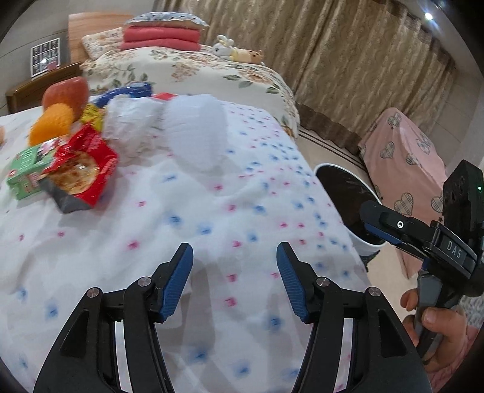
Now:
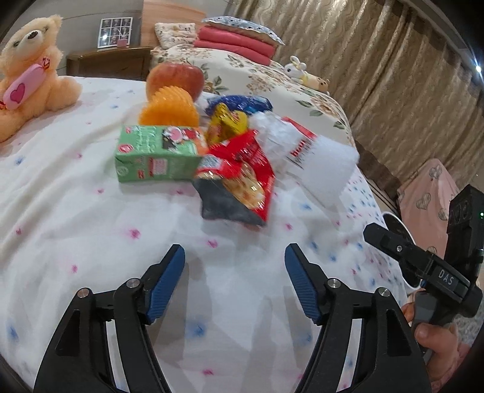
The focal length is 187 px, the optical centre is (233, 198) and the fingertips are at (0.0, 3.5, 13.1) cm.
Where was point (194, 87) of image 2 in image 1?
[77, 97]
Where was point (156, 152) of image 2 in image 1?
[29, 168]
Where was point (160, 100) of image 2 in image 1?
[38, 123]
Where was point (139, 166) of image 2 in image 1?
[24, 183]
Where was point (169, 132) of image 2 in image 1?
[42, 148]
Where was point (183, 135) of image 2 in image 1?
[50, 147]
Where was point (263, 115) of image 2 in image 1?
[115, 100]
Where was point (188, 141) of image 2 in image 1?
[52, 150]
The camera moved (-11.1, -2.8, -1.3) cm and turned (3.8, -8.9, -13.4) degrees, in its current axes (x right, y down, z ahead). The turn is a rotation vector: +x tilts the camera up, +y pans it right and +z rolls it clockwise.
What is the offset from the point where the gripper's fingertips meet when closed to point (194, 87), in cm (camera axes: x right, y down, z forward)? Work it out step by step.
In image 1: (77, 97)
Lens distortion: too large to triangulate
Depth ≈ 22.9 cm
Right of the camera ≈ -5.5 cm
Down from the camera ≈ -15.9 cm
From the fingertips = (right, down, depth) - fingertips = (-5.5, -15.9, 22.9) - (0.0, 3.5, 13.1) = (-5.5, -19.4, 9.8) cm
Would the fingertips close on that exact spot? no
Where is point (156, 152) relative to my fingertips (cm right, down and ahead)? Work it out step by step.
In image 1: (29, 168)
Lens distortion: too large to triangulate
Depth ≈ 14.3 cm
Right of the camera ≈ -6.4 cm
Down from the camera ≈ -3.8 cm
From the fingertips = (right, down, depth) - fingertips = (-6.4, -3.8, 14.3) - (0.0, 3.5, 13.1) = (-6.4, -7.3, 1.2) cm
Would the fingertips close on that exact spot? no
